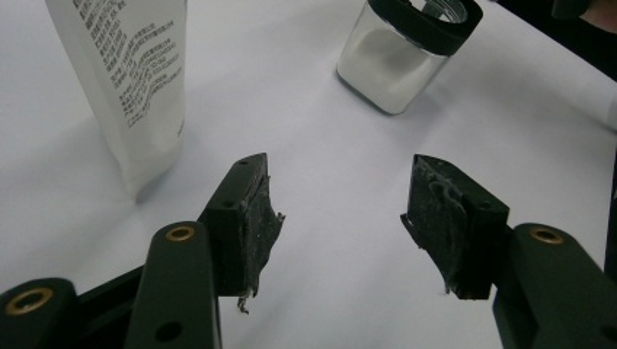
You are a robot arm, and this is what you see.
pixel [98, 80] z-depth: 104 mm
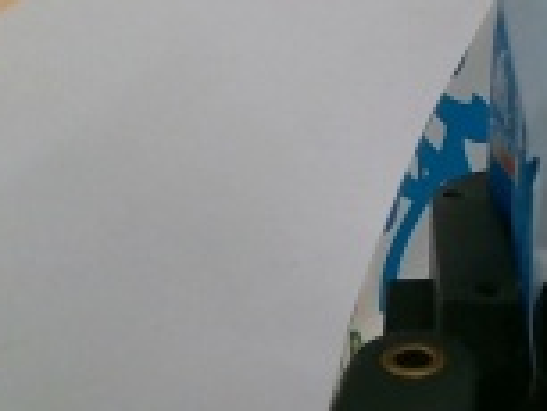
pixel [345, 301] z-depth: 270 mm
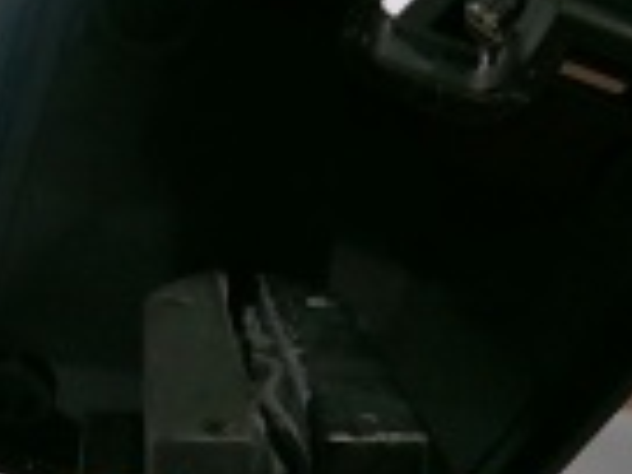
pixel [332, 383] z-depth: 84 mm
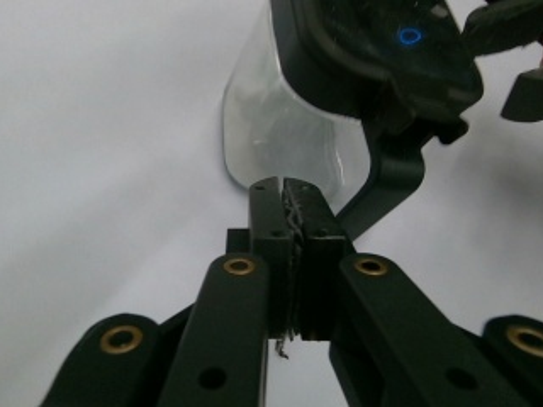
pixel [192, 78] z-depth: 200 mm
